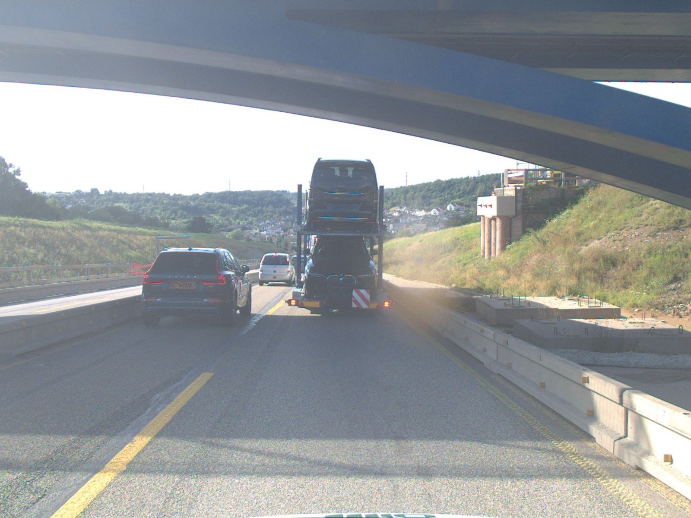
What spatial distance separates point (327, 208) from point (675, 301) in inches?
562

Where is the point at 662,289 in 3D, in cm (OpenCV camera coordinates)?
(1179, 107, 2596)

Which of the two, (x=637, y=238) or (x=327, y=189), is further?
(x=637, y=238)

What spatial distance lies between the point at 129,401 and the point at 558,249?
29076 mm

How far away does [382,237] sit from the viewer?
66.6 ft

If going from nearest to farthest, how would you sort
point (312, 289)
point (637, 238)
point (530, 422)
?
1. point (530, 422)
2. point (312, 289)
3. point (637, 238)

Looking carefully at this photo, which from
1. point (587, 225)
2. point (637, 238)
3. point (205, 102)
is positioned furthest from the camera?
point (587, 225)

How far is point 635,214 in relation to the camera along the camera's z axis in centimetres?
3241

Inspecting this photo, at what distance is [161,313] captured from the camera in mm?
13396

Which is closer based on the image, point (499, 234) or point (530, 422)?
point (530, 422)

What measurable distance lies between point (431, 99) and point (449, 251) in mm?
53761

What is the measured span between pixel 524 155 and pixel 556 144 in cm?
107

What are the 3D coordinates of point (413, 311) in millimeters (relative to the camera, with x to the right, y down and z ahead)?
(1785, 1315, 18298)

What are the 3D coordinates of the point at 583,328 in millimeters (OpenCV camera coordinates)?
(6073, 1688, 17819)

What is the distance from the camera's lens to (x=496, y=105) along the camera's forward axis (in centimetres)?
1463

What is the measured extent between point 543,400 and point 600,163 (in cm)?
1355

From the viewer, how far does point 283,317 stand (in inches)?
677

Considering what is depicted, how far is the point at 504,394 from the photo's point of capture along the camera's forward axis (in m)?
7.89

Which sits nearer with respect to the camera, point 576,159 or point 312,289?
point 312,289

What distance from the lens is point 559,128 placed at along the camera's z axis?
1559 centimetres

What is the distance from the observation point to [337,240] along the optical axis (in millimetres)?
18701

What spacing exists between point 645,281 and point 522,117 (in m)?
14.6

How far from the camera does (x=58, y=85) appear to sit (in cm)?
2063
